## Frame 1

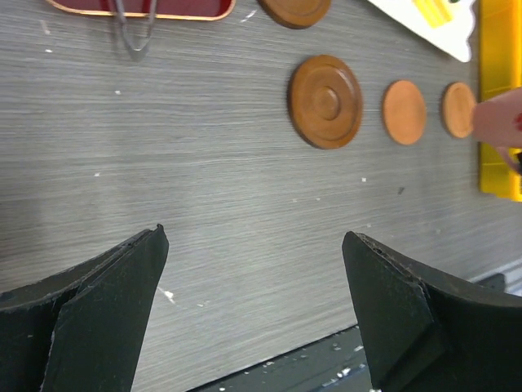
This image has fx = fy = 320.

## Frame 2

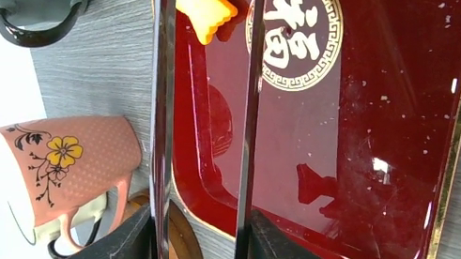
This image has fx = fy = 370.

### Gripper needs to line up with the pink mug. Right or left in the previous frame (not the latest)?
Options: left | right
right

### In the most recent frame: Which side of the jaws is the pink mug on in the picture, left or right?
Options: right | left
left

